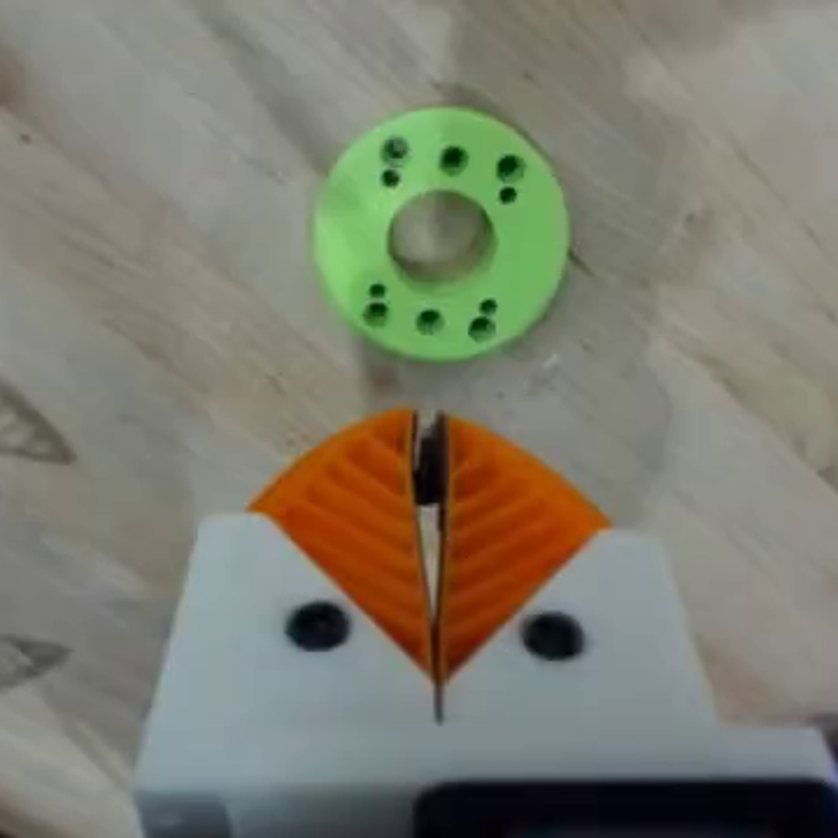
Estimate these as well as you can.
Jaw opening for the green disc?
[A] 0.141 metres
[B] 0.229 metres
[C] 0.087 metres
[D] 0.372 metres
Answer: C
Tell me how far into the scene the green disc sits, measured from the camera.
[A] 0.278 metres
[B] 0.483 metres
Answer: A
